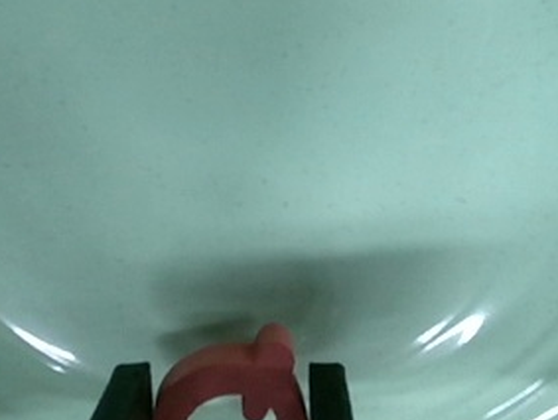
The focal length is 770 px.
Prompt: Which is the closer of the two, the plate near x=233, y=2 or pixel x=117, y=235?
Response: Of the plate near x=233, y=2 and pixel x=117, y=235, nearest the camera position is the plate near x=233, y=2.

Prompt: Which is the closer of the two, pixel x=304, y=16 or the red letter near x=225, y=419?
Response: Of pixel x=304, y=16 and the red letter near x=225, y=419, nearest the camera position is pixel x=304, y=16.

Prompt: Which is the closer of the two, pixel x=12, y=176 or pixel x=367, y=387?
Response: Of pixel x=12, y=176 and pixel x=367, y=387, nearest the camera position is pixel x=12, y=176.

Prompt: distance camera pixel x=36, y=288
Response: Along the camera's viewing axis, pixel x=36, y=288 is 6.2 inches out.

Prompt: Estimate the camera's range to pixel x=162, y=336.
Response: From the look of it, pixel x=162, y=336 is 6.5 inches from the camera.

